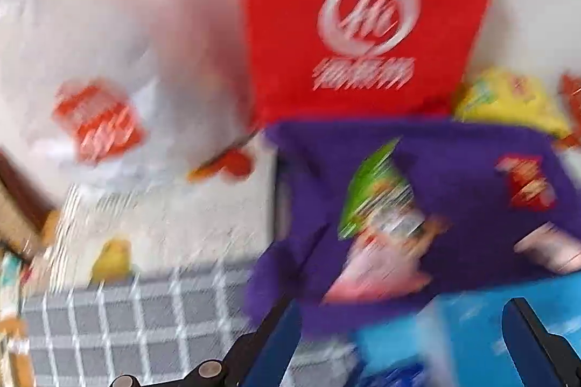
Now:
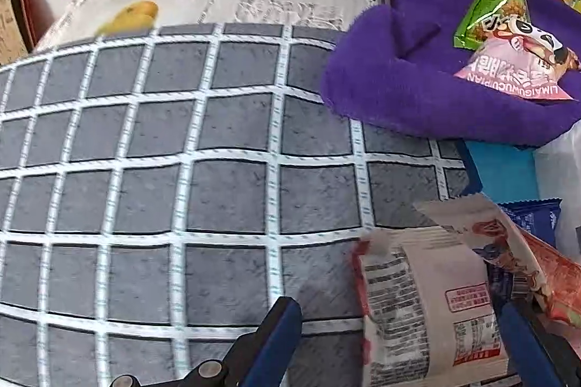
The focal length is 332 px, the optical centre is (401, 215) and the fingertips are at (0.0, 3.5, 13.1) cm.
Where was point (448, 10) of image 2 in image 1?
[335, 191]
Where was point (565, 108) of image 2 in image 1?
[420, 291]
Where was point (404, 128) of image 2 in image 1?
[309, 334]
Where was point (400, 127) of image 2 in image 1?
[302, 338]
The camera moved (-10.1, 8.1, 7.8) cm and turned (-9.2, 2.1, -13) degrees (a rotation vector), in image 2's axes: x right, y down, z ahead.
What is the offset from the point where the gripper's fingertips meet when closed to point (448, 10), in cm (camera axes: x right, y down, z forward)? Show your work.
Match in image 1: (335, 191)
Lens distortion: too large to triangulate
Depth by eye ≈ 23.8 cm
Right of the camera ≈ 4.0 cm
Down from the camera ≈ -17.3 cm
Offset = (right, down, depth) - fingertips = (4.0, -17.3, 23.8) - (0.0, 3.5, 13.1) = (4.0, -20.8, 10.7) cm
Would closing now pinch that exact spot? no
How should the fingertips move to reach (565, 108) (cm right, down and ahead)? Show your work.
Match in image 1: (420, 291)
Lens distortion: too large to triangulate
Depth by eye ≈ 17.1 cm
Right of the camera ≈ 9.6 cm
Down from the camera ≈ -6.3 cm
Offset = (right, down, depth) - fingertips = (9.6, -6.3, 17.1) - (0.0, 3.5, 13.1) = (9.6, -9.8, 4.0) cm
Would closing now pinch that exact spot? no
